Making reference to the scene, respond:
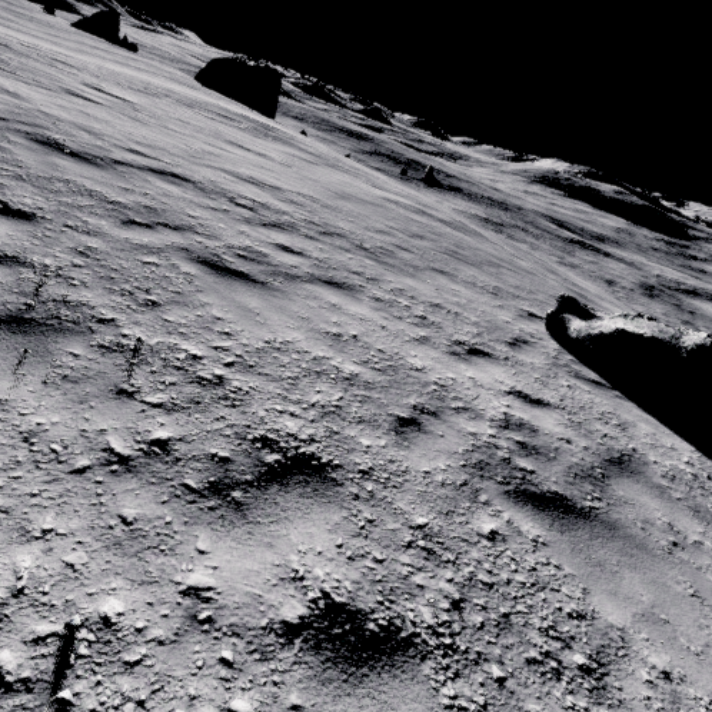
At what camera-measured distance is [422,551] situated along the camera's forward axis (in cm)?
295

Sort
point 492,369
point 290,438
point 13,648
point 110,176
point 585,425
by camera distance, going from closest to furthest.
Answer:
point 13,648 → point 290,438 → point 585,425 → point 492,369 → point 110,176

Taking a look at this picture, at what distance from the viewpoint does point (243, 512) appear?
2.62 m

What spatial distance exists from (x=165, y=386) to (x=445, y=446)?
7.71 ft

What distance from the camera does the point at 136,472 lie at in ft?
8.32

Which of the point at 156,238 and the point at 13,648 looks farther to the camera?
the point at 156,238

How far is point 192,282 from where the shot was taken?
187 inches

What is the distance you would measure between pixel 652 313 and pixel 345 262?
224ft

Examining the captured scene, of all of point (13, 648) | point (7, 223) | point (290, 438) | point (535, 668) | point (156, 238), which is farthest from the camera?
point (156, 238)

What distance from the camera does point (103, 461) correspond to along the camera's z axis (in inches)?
98.7

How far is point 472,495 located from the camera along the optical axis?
364 centimetres

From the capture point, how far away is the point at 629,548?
391 cm

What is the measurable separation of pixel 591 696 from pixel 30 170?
7.49 meters

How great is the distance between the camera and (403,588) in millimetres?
2662

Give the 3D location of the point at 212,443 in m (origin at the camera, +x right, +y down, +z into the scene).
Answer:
(-0.92, 0.55, 2.95)

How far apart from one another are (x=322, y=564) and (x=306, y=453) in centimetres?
82

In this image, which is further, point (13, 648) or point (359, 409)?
point (359, 409)

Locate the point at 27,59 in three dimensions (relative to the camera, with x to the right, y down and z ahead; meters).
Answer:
(-10.91, -9.86, 14.02)

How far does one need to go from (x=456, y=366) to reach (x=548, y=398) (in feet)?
4.32

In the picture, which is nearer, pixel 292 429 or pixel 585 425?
pixel 292 429

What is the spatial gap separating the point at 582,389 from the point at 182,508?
6151 mm

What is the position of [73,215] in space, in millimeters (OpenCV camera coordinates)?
(-3236, -1618, 4998)

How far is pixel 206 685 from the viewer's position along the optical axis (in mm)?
1884
